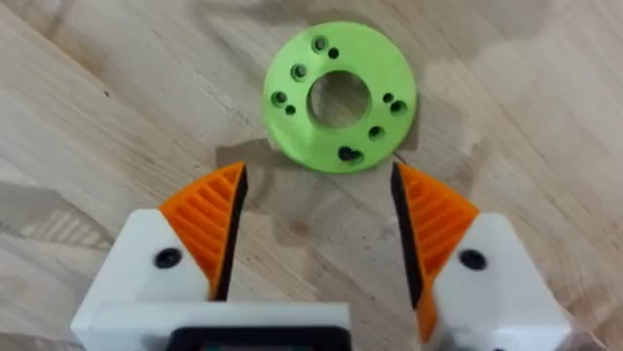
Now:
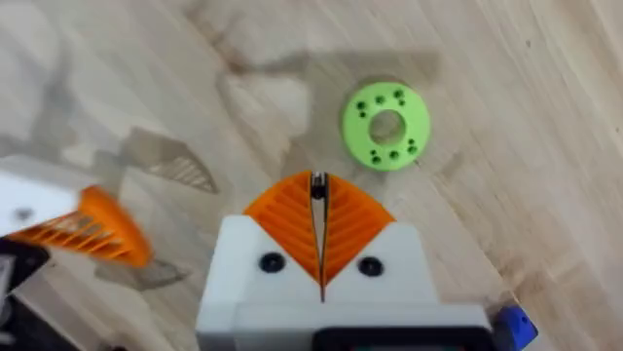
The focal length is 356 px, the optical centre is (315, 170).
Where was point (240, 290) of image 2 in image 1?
on the gripper
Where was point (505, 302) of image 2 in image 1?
[584, 349]
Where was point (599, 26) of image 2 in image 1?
out of view
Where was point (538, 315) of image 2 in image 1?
out of view
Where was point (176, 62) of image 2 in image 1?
[0, 76]
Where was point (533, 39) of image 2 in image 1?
out of view
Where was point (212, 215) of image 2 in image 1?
hidden
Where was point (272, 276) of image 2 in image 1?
on the gripper
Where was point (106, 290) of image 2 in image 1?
out of view
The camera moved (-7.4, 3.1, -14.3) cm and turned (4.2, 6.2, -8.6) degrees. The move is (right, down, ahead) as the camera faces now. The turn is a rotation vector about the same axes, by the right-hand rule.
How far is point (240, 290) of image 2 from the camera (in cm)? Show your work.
Match in image 1: it moves with the camera, so can't triangulate
Estimated depth ≈ 12.7 cm
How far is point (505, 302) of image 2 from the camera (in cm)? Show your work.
Match in image 1: (584, 349)
Lens distortion: small
With the camera's turn undone = (584, 349) rotated by (-4.2, -6.2, 8.6) degrees = (508, 404)
Shift in y = 404 - 302 = 102 px
Pixels from centre = 404 - 170 = 234 px
Depth = (focal length * move down - pixels from centre * move ahead) / shift = (356 * 3.1 - 234 * (-14.3)) / 102 = (1103.6 - (-3346.2)) / 102 = 4449.8 / 102 = 43.6 cm
